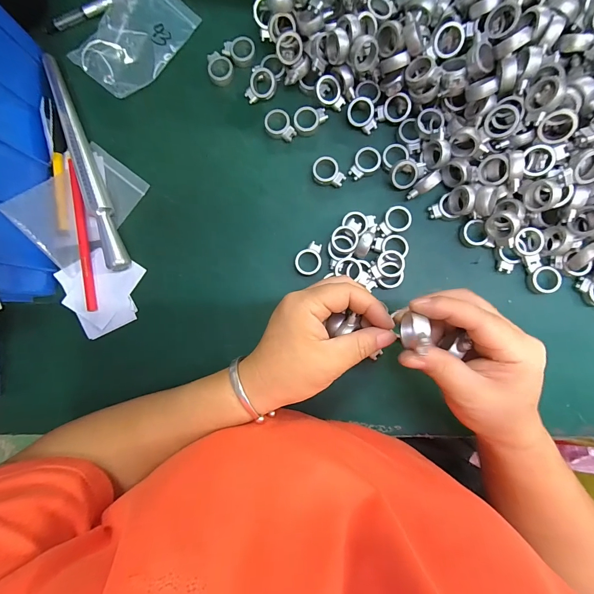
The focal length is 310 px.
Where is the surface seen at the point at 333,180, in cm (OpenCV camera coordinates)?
(3.6, -11.6, 30.9)

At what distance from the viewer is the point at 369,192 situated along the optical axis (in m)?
0.315

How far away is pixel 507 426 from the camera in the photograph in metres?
0.206

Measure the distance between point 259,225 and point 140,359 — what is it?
0.185 metres

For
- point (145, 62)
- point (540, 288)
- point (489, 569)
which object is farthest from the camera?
point (145, 62)

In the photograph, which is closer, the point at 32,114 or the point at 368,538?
the point at 368,538

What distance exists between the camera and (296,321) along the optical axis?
0.210 metres

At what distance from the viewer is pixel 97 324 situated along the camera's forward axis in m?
0.316

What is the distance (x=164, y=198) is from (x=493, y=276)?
343mm

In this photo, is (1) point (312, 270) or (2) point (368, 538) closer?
(2) point (368, 538)

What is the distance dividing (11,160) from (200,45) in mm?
215

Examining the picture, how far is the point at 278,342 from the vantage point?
210 mm

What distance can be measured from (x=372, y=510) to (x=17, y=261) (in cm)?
35.1

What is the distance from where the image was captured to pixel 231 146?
328 millimetres

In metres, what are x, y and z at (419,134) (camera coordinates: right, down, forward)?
(0.120, -0.159, 0.304)

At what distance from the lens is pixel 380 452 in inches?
9.33

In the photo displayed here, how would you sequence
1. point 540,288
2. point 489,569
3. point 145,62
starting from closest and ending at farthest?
point 489,569 < point 540,288 < point 145,62

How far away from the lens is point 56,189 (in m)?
0.318

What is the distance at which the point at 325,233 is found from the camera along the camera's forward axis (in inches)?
12.28

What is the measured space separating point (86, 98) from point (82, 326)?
24.0 centimetres

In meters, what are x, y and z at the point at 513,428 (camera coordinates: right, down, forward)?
(0.144, 0.088, 0.207)

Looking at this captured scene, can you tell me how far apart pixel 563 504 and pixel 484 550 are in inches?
3.78

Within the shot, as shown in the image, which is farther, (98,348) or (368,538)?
(98,348)
